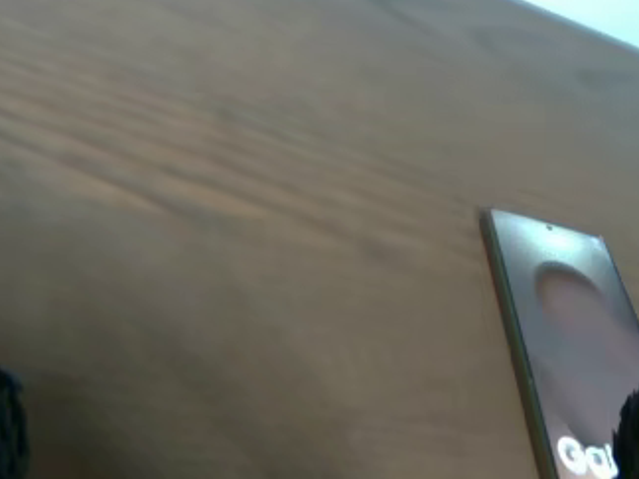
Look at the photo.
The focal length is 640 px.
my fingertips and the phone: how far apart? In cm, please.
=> Measured from the fingertips, the phone is 23.0 centimeters away.
